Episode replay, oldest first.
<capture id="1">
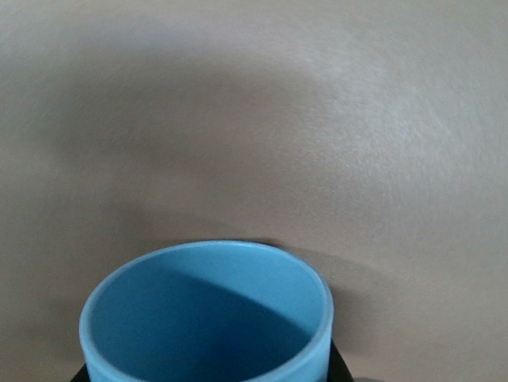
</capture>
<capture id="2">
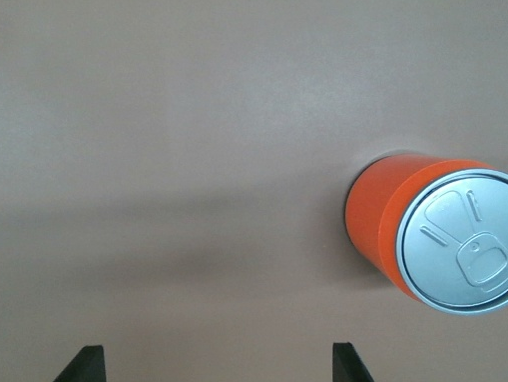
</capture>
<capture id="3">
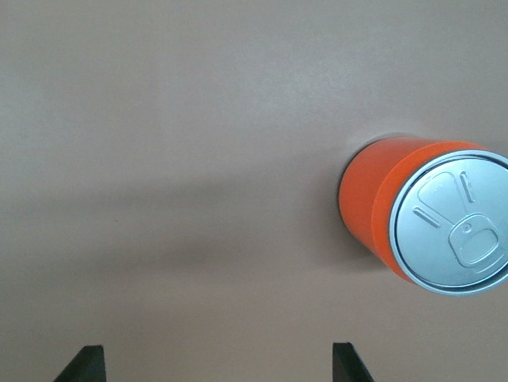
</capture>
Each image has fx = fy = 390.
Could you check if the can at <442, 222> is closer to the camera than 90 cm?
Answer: yes
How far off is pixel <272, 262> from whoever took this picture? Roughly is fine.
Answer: 64 cm
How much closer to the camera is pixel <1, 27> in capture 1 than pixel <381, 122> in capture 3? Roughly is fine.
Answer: 46 cm
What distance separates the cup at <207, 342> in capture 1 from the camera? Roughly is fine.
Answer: 15 cm
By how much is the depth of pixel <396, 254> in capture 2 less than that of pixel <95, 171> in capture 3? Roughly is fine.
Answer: 18 cm
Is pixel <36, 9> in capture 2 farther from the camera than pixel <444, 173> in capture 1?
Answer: yes
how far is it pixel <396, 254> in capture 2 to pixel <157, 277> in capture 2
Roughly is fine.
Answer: 38 cm
